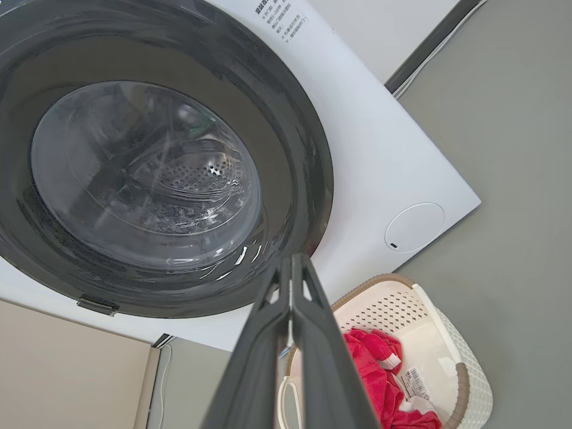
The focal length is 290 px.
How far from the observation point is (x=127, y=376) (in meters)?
1.221

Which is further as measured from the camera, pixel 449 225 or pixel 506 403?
pixel 449 225

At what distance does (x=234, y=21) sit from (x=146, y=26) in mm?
86

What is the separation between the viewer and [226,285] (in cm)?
51.1

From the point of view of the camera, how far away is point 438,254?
0.554 metres

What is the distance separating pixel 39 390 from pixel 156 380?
0.428m

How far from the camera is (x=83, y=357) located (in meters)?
1.142

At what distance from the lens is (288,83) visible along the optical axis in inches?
12.45

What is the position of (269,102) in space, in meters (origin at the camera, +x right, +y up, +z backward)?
(-0.019, 0.126, -0.331)

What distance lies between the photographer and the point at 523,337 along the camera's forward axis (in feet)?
1.306

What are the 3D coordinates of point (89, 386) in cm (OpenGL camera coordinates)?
(-76.3, -67.0, -111.7)

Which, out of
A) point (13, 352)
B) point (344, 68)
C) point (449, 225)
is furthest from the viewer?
point (13, 352)

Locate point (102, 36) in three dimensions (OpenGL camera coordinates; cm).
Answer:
(-18.1, 17.6, -28.3)

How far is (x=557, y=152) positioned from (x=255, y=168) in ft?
1.579

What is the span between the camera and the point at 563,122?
467 mm

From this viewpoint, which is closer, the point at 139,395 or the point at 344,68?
the point at 344,68

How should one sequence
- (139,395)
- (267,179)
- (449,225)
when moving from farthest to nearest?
(139,395)
(449,225)
(267,179)

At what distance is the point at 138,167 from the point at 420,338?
53.5cm

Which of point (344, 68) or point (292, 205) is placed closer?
point (344, 68)

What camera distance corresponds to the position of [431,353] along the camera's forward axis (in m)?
0.472

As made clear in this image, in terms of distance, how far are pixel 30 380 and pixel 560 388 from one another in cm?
146.4

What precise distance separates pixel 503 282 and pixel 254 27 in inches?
19.67

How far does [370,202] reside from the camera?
1.526 ft
